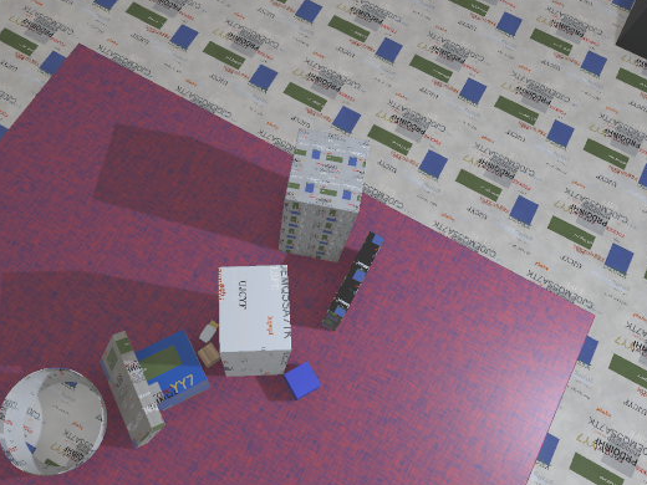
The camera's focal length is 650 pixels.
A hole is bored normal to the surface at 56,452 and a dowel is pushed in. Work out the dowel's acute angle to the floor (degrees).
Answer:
~90°
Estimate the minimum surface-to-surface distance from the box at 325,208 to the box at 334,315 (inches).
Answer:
~1.0 inches
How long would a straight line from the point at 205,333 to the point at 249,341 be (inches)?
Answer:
~9.8 inches
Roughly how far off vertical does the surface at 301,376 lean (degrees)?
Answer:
~90°
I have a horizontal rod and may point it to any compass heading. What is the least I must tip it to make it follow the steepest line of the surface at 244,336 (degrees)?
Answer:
~0°
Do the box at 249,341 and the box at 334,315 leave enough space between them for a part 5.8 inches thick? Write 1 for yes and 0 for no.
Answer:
0
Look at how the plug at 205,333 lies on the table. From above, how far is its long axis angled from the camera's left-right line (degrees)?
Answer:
~58°
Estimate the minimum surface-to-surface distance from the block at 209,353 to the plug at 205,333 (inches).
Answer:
~0.3 inches
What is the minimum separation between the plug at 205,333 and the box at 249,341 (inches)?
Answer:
~0.4 inches
